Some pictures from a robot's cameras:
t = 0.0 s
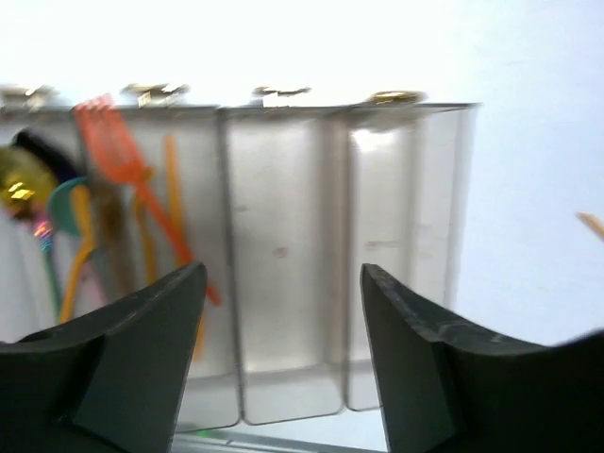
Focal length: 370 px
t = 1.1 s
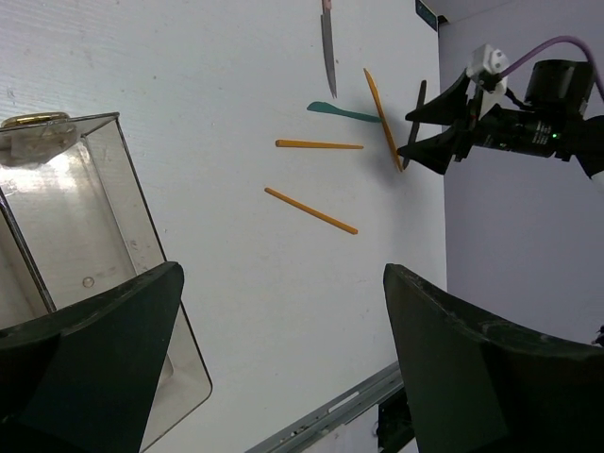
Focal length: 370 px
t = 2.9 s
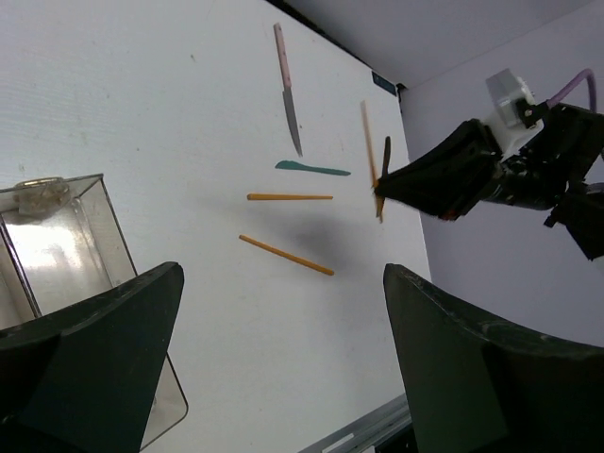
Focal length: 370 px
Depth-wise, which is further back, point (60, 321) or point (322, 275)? The farther one is point (322, 275).
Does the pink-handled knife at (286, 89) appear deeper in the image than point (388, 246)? No
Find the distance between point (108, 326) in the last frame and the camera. It's 3.7 inches away.
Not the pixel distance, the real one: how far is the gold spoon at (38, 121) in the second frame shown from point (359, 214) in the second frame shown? Just about 17.1 inches.
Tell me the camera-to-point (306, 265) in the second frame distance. Approximately 18.8 inches.
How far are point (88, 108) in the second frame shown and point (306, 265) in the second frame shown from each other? 11.6 inches
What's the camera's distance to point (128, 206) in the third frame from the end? 10.8 inches or so.
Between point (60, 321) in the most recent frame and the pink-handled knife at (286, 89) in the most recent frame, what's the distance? It's about 23.0 inches.
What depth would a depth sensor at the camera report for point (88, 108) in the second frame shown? About 11.4 inches.
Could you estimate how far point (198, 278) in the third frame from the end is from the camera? Maybe 5.7 inches.
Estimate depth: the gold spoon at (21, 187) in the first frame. Estimated at 9.3 inches.
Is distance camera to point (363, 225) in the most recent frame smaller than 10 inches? No
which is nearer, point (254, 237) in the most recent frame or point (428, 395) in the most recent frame Point (428, 395) in the most recent frame, it seems.
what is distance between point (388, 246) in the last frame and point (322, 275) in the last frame I'd say 8.7 inches.
